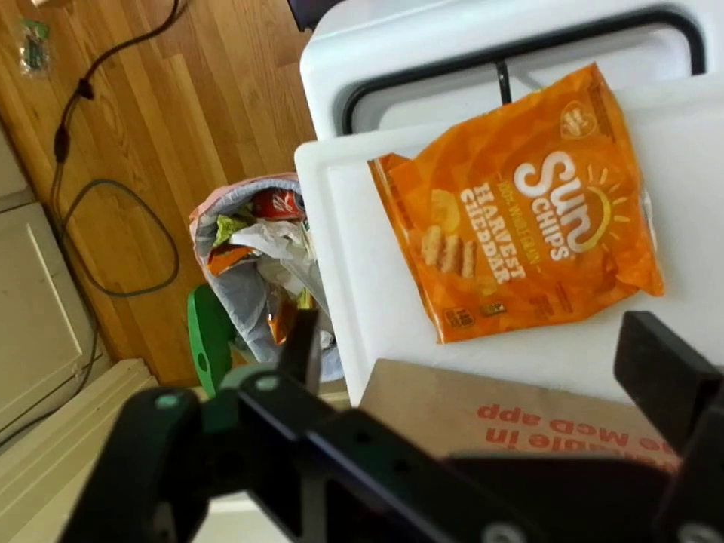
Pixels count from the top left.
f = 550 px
Q1. how wide would u say the orange Sun Chips bag is
[A] 7 centimetres [B] 29 centimetres [C] 4 centimetres [D] 15 centimetres
A1. [D]

Q2. Using depth, how far is the white board at (x=711, y=119) from the orange Sun Chips bag at (x=517, y=206)?
[A] 12 centimetres [B] 7 centimetres [C] 2 centimetres [D] 4 centimetres
A2. [A]

